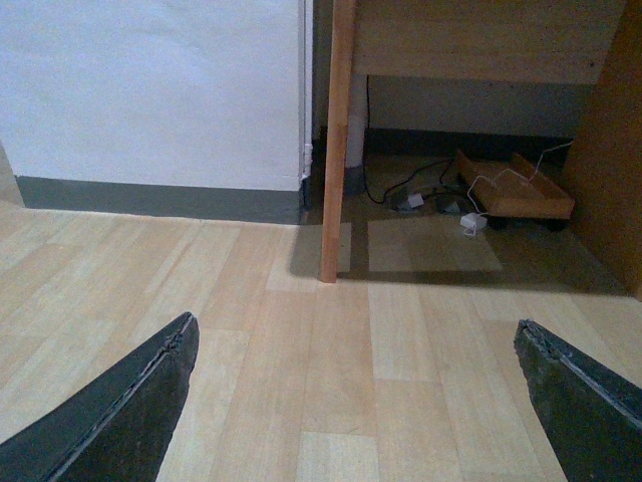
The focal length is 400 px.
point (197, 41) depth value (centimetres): 96
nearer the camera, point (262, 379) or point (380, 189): point (262, 379)
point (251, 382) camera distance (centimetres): 73
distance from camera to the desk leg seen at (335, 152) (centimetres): 82
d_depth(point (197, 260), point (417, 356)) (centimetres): 27
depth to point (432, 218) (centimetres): 130
